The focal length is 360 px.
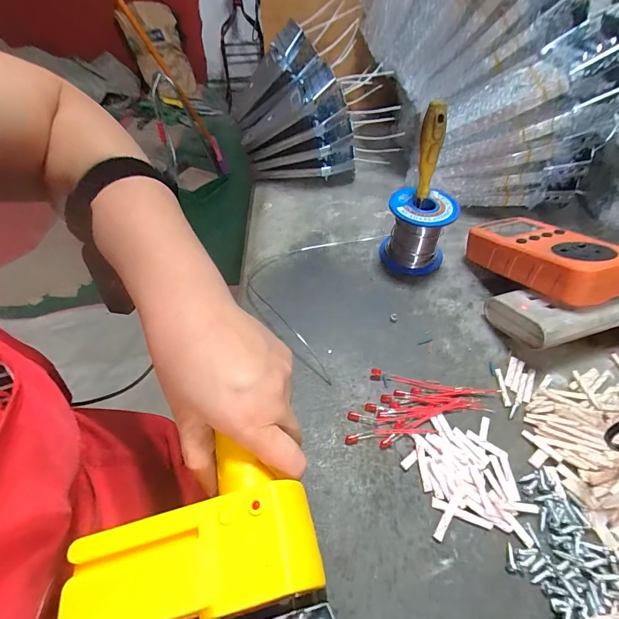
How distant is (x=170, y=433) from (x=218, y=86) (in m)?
2.62

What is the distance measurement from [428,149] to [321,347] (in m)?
0.20

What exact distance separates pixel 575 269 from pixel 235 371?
252 mm

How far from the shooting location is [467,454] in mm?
240

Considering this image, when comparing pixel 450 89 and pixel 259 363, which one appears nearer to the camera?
pixel 259 363

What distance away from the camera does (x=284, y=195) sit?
454mm

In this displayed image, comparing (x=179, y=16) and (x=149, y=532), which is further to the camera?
(x=179, y=16)

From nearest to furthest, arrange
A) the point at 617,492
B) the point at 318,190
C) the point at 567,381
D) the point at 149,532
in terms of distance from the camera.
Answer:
the point at 149,532 → the point at 617,492 → the point at 567,381 → the point at 318,190

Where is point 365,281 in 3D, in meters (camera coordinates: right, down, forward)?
(0.056, -0.028, 0.360)

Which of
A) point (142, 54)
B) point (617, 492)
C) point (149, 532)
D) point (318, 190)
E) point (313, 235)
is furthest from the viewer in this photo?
point (142, 54)

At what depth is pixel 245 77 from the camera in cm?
245.6

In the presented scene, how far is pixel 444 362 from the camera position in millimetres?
295

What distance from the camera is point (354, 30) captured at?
1.577 feet

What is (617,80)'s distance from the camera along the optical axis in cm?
33.2

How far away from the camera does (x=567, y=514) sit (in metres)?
0.22

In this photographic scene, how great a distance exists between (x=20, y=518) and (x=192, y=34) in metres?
2.87

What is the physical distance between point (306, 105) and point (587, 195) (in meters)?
0.35

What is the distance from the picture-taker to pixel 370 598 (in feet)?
0.65

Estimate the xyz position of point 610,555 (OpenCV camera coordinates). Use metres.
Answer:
(0.172, 0.140, 0.205)

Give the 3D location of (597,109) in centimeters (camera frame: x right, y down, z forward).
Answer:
(28.0, -19.4, 34.9)

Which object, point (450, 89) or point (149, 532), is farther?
point (450, 89)

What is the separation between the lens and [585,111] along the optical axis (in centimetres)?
35.0

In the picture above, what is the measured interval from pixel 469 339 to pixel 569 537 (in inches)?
5.81
